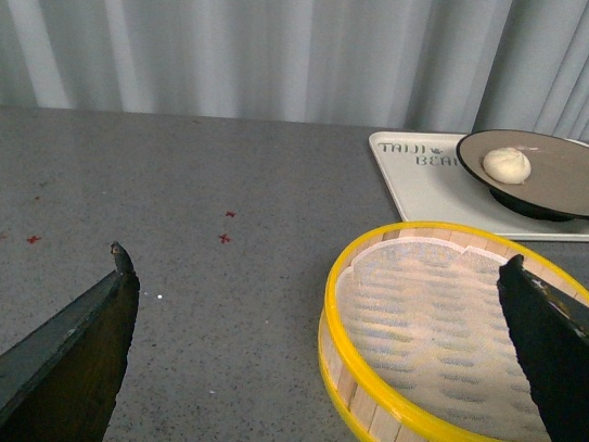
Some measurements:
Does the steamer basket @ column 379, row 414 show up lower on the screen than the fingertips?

Yes.

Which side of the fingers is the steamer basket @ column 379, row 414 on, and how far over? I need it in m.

0.056m right.

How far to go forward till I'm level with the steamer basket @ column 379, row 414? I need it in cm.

8.6cm.

